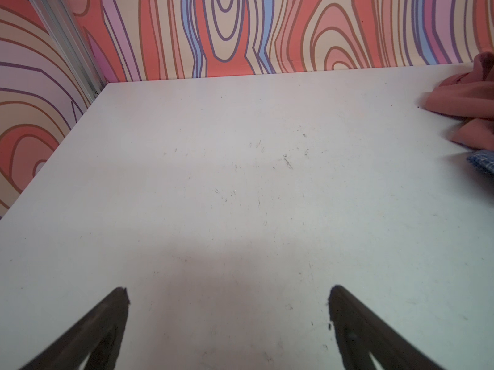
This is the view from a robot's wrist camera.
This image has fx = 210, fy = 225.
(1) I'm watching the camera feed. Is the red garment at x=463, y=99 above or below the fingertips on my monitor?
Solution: above
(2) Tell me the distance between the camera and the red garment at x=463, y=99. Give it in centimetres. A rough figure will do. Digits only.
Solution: 24
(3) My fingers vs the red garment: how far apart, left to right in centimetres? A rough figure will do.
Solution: right by 28
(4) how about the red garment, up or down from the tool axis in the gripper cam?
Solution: up
